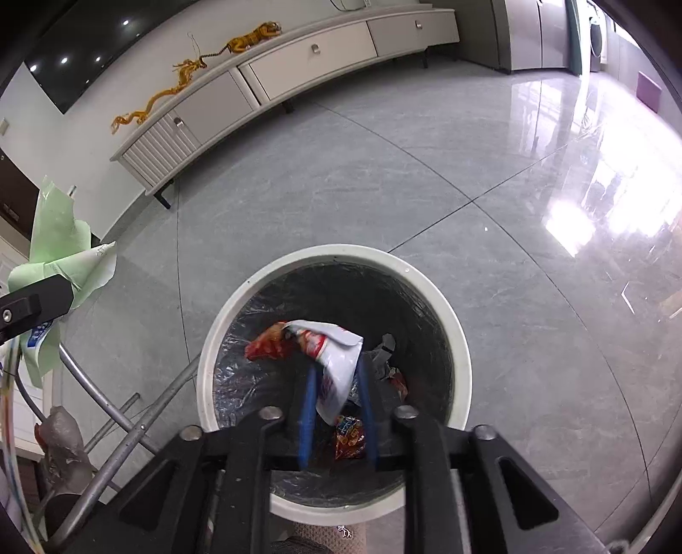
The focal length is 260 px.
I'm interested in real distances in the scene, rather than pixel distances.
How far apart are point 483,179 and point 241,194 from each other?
753 millimetres

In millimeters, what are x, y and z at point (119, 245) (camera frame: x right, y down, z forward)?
(-1237, -297, 1095)

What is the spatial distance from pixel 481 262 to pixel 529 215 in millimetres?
202

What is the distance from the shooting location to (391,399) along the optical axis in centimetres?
8.8

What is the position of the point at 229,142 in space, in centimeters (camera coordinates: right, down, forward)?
(-53.6, -77.3, 107.1)

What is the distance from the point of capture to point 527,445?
0.989 ft

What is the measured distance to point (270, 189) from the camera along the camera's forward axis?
0.767 m

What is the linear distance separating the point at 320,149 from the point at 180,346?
753mm

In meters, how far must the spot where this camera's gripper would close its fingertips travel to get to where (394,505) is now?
0.116

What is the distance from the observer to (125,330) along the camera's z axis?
2.457 feet

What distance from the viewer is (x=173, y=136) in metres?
0.767

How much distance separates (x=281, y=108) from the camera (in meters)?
1.060

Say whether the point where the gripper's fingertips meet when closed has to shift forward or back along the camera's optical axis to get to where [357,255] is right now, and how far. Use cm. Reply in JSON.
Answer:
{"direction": "forward", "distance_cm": 10.7}

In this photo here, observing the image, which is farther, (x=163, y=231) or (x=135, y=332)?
(x=163, y=231)

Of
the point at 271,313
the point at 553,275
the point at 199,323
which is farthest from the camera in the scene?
the point at 199,323

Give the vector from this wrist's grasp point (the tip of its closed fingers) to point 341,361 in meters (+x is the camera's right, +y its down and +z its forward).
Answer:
(0.001, -0.008, -0.017)

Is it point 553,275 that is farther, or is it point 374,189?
point 374,189

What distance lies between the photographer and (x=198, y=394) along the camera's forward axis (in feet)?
0.739

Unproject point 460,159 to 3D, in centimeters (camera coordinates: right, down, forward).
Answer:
(34.3, -38.3, 59.7)

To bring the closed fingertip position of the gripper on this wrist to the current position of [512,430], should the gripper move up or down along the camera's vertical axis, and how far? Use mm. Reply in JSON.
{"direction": "down", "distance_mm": 186}

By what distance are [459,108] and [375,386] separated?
3.462ft

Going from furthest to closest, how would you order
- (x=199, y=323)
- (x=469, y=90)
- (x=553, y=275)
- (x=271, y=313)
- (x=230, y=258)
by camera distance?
1. (x=469, y=90)
2. (x=230, y=258)
3. (x=199, y=323)
4. (x=553, y=275)
5. (x=271, y=313)

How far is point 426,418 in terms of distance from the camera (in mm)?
74

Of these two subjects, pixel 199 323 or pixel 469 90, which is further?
pixel 469 90

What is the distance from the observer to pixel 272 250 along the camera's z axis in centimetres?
64.7

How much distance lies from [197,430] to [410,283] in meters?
0.185

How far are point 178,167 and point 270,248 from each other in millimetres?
721
